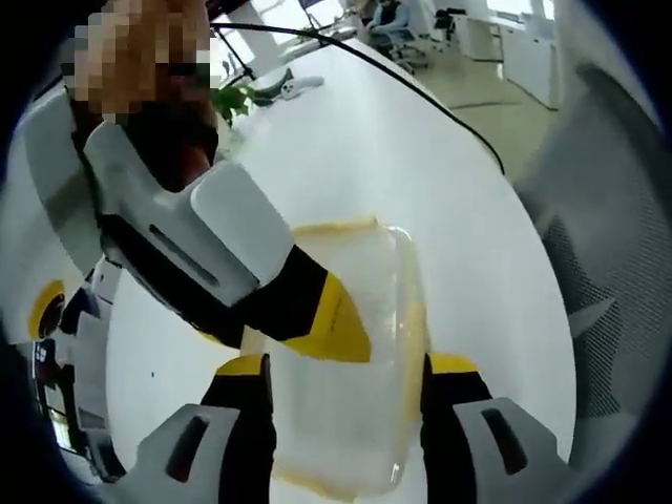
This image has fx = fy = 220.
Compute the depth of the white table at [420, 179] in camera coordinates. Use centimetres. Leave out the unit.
23.8
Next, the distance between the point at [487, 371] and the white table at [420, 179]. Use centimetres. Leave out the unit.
21.1
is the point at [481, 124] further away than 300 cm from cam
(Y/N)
N
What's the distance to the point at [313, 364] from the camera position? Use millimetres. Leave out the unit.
185
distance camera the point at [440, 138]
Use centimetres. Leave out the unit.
25.8
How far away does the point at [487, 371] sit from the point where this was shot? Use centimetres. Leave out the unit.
13.0
